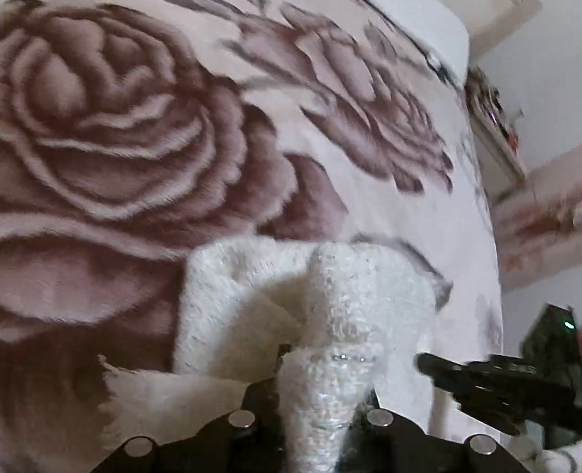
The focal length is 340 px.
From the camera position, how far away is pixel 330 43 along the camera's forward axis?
0.592 metres

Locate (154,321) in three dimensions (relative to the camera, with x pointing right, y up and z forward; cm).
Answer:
(-9.8, -5.8, 22.1)

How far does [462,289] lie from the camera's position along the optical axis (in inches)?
20.47

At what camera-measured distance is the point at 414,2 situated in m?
0.964

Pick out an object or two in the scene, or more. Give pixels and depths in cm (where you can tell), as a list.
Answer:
- fluffy white sparkly garment [248,308]
- rose-print blanket [58,139]: 22.3 cm

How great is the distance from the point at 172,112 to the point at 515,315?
1654mm

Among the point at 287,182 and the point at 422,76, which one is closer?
the point at 287,182

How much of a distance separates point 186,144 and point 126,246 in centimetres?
12.0

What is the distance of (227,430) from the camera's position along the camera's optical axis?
74 millimetres

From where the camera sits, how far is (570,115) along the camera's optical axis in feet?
4.322

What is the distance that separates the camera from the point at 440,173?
64.0 centimetres

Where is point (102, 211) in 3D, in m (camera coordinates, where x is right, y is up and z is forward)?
(-0.143, 0.021, 0.227)

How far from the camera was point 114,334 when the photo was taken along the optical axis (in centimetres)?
20.1

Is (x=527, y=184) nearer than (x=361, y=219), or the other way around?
(x=361, y=219)

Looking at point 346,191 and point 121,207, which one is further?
point 346,191

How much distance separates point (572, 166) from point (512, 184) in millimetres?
359

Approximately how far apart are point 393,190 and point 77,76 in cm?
44.4

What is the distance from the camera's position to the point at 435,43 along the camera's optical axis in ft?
3.217
